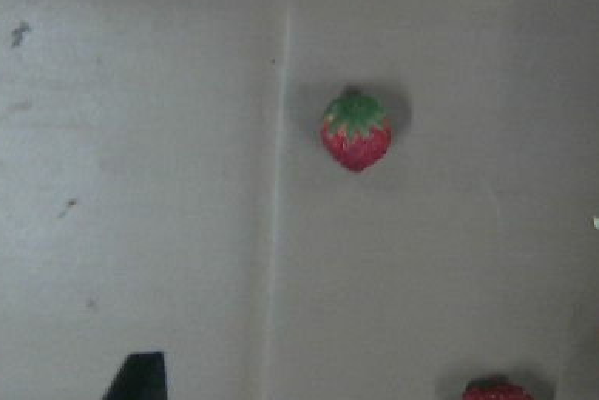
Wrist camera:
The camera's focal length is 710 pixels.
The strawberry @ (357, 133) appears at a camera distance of 31.4 centimeters.
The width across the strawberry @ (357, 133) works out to 3.1 centimeters.
